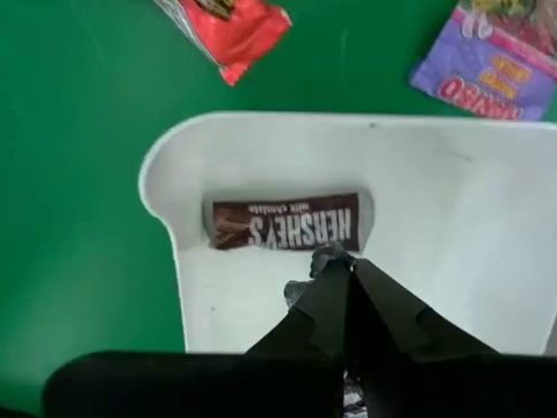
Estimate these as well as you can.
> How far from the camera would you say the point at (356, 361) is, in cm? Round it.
9 centimetres.
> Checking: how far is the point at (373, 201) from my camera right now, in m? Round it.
0.19 metres.
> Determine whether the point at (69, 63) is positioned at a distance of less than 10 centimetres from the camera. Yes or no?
No.
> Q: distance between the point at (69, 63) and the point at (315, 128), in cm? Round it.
11 centimetres.
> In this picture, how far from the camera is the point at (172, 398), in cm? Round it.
4 centimetres.
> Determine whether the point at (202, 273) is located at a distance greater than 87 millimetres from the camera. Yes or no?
Yes.
